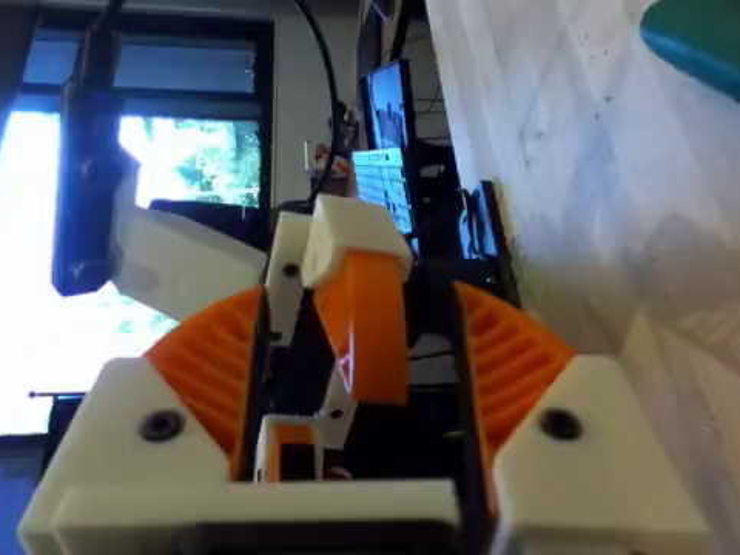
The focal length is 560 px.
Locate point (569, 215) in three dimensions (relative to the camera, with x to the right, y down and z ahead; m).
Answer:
(0.127, -0.040, 0.364)

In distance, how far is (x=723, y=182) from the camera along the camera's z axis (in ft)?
0.78

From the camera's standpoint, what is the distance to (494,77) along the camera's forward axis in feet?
1.62

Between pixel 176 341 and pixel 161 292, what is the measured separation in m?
0.20

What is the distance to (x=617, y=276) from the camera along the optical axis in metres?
0.31

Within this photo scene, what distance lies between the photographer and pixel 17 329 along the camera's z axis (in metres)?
2.46

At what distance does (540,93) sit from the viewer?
15.96 inches

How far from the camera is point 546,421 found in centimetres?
11.3

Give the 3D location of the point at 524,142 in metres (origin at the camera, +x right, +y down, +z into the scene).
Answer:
(0.118, -0.103, 0.432)

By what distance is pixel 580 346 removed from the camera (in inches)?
13.80

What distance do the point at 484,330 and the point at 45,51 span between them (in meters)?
3.50

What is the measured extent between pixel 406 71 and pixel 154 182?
2.69 metres

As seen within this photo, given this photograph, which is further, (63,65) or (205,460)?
(63,65)

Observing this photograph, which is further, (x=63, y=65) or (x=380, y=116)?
(x=63, y=65)

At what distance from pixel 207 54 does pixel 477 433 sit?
3.60m

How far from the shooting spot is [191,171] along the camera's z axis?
318.5 cm

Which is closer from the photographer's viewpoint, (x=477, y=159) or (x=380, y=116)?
(x=477, y=159)
